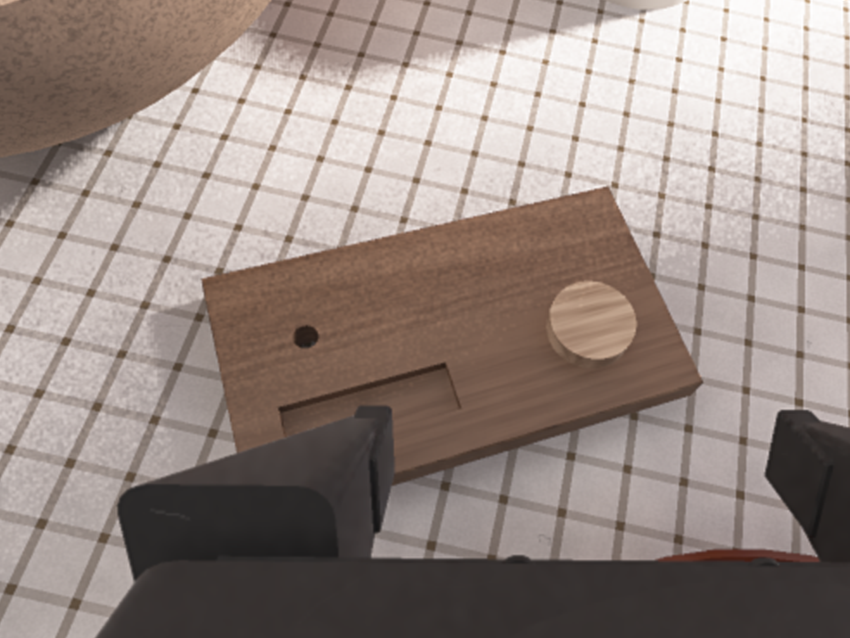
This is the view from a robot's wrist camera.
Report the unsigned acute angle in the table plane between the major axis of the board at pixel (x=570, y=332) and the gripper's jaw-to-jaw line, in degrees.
approximately 19°

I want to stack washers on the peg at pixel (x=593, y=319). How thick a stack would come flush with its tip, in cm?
approximately 0.6 centimetres

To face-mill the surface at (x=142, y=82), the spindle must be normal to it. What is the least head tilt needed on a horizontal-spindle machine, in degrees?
approximately 31°

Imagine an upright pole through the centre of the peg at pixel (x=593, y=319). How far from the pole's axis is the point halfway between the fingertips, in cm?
approximately 4.1 centimetres

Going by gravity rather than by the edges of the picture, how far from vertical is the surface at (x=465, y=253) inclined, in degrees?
approximately 90°

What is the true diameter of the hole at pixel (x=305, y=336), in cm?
approximately 0.7 centimetres

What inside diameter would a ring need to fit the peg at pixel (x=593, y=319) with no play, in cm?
approximately 2.3 centimetres

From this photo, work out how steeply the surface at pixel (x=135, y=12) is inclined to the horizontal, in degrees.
approximately 81°

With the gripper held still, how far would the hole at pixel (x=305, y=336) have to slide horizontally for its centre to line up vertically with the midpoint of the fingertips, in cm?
approximately 7.5 centimetres

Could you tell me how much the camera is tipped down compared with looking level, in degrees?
approximately 62°

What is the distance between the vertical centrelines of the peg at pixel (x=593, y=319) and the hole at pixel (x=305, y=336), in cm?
approximately 7.6 centimetres

